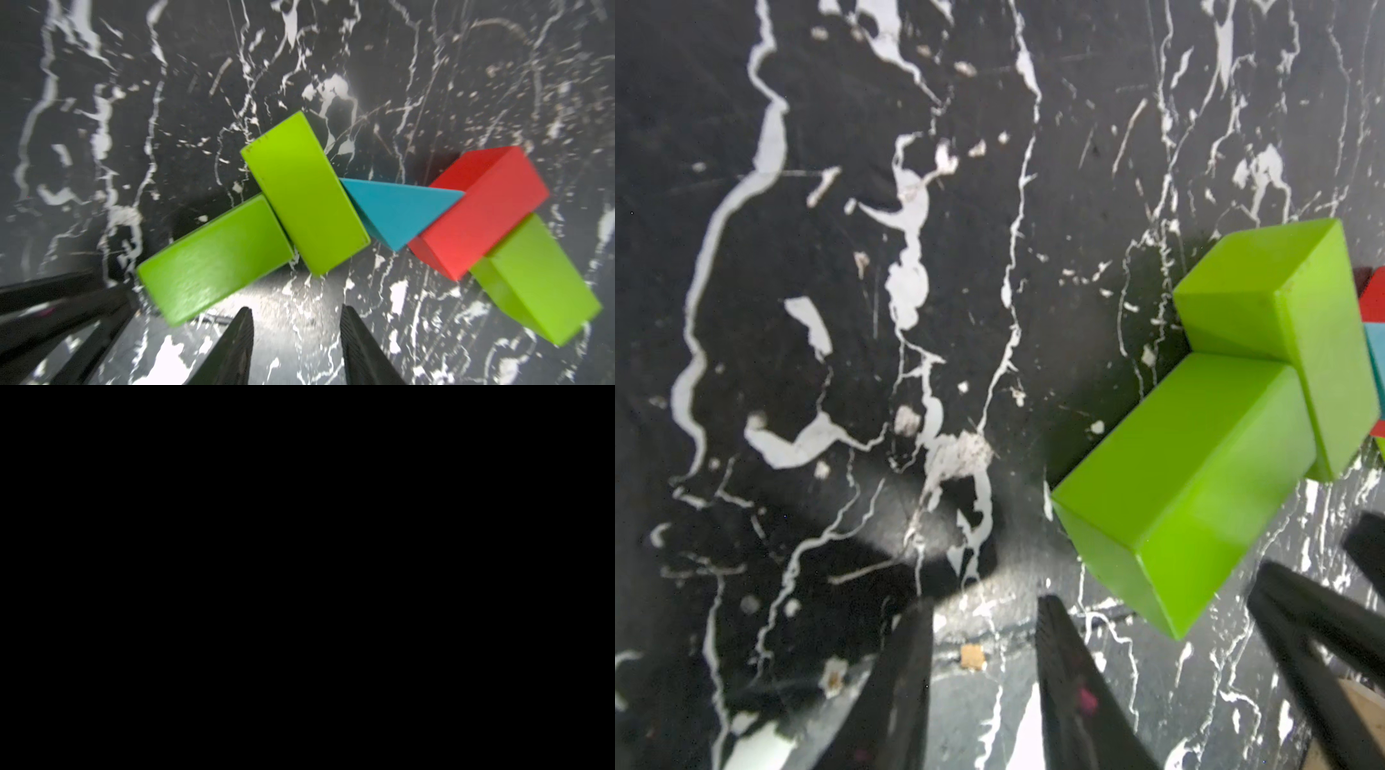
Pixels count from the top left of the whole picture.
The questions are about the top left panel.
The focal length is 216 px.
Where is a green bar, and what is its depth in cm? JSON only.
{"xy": [216, 256], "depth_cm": 9.2}
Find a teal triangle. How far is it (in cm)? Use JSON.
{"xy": [396, 213], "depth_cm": 9.6}
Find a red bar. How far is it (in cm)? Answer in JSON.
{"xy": [479, 213], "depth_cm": 10.0}
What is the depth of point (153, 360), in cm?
12.5
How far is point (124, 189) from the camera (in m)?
0.115
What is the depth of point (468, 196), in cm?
9.9
